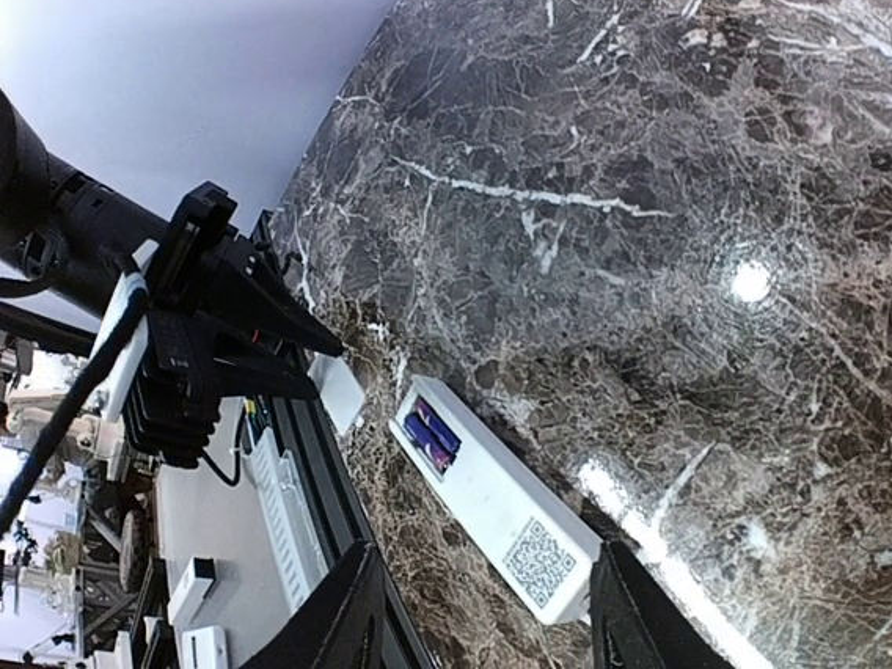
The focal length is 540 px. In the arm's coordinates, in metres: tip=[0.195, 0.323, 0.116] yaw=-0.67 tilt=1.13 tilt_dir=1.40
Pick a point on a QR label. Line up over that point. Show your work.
QR label: at (539, 562)
Spot straight below the gripper: (711, 544)
Offset right in the image: about -0.061 m
Offset up in the image: about -0.002 m
Image right, in the arm's axes = (cos(yaw), sin(yaw)) = (cos(-0.67), sin(-0.67)) = (0.784, -0.621)
Image up, in the arm's axes = (-sin(yaw), cos(yaw)) = (0.621, 0.784)
Move = offset right * image right + offset up * image up = -0.061 * (0.784, -0.621) + (-0.002) * (0.621, 0.784) = (-0.049, 0.036) m
Goal = tip + move = (0.195, 0.323) + (-0.049, 0.036) = (0.146, 0.359) m
Length of the move = sqrt((-0.049)^2 + 0.036^2) = 0.061 m
Already lined up (within 0.02 m)? 0.061 >= 0.02, so no
